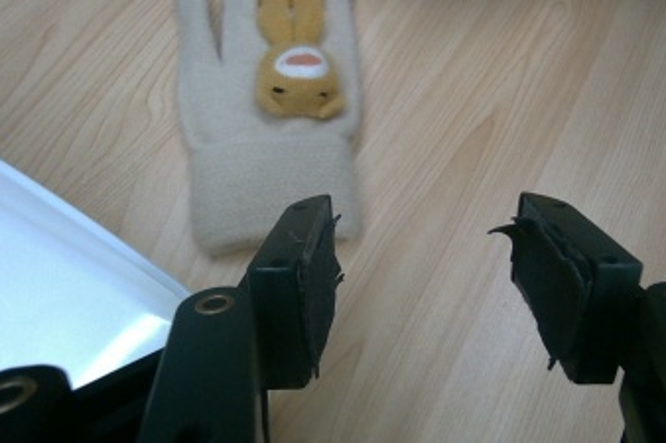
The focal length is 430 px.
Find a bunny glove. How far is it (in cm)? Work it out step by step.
Position in the image: (270, 160)
Endpoints: (184, 126), (357, 126)
Size in the image = 357 - 184 = 173 px
True size ~ 8.6 cm
Distance from the camera = focal length * true size / size in the image = 430 * 8.6 / 173 = 21.4 cm
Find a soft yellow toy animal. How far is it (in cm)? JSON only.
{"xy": [298, 83], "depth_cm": 20.4}
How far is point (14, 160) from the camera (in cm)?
20.5
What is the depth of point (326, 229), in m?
0.10
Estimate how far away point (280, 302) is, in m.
0.08
